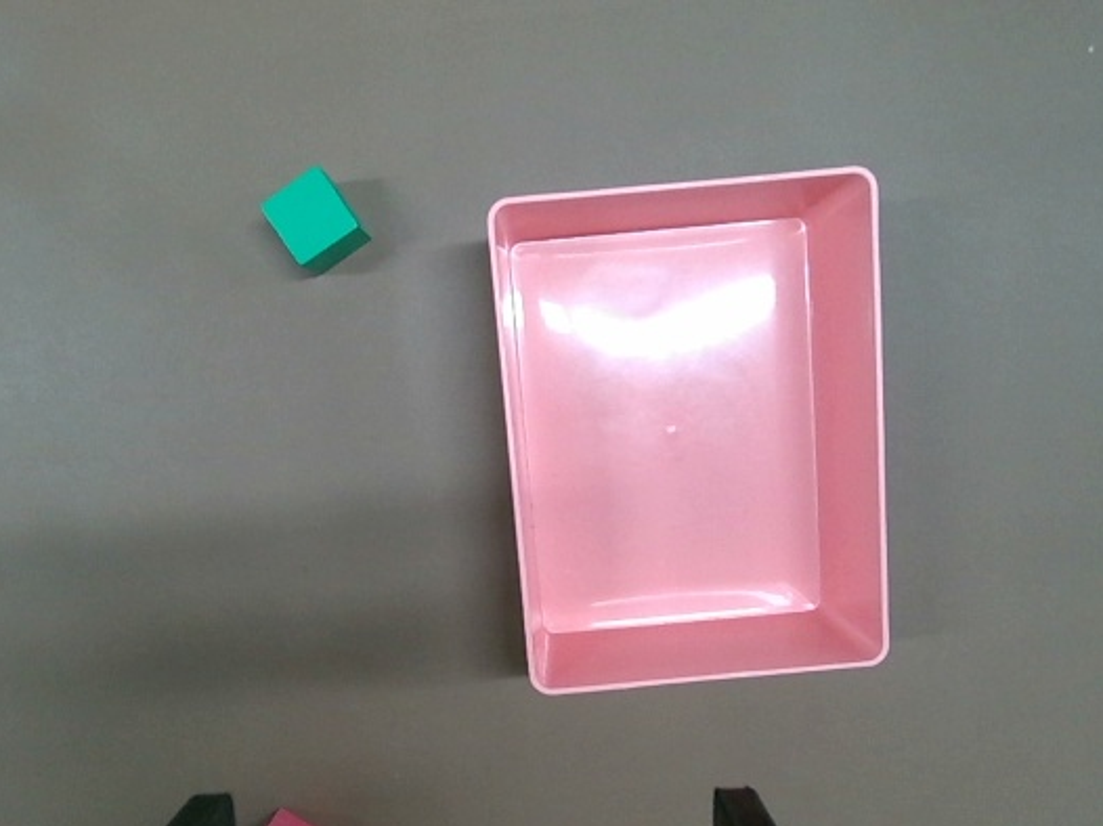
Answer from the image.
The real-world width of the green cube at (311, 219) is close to 0.050m.
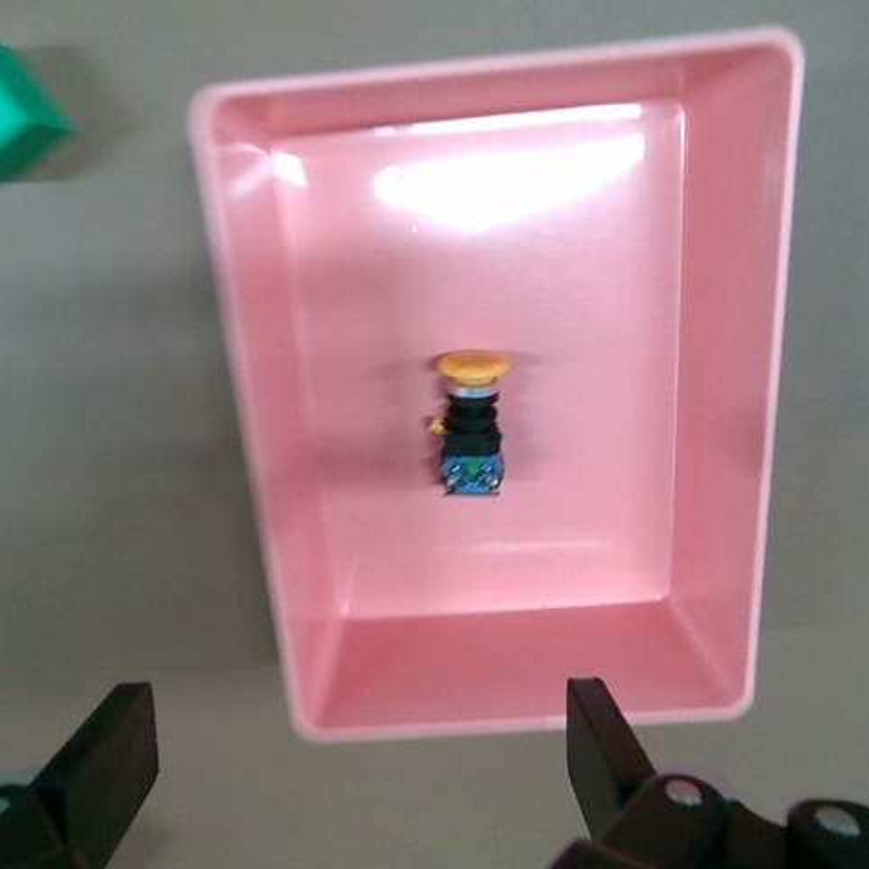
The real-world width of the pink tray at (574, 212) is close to 0.244m.
